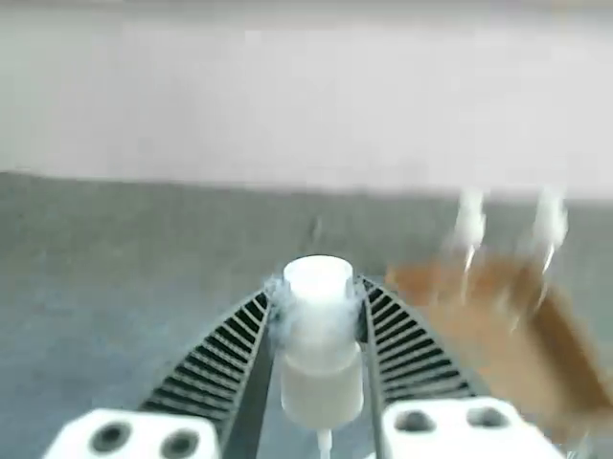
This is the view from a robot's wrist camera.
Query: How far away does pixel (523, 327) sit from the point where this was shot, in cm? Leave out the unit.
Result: 41.0
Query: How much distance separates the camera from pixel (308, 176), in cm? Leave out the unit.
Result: 56.0
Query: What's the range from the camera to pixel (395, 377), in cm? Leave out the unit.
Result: 9.1
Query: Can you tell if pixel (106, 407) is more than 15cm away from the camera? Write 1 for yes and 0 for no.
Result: 1
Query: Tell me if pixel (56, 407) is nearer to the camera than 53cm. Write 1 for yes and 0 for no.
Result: 1
